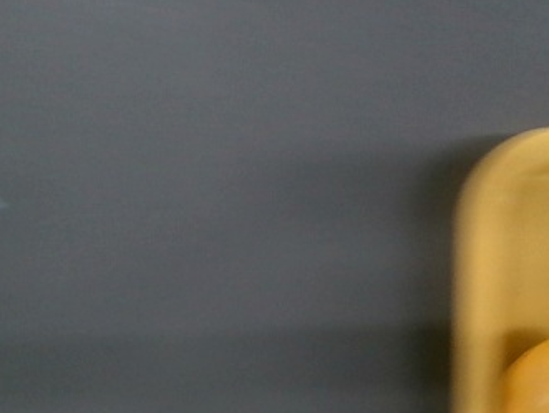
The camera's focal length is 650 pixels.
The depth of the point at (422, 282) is 12 inches.
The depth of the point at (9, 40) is 11 inches.
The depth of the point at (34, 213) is 12 inches.
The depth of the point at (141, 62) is 11 inches.
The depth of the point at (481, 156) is 11 inches.
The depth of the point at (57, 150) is 12 inches.
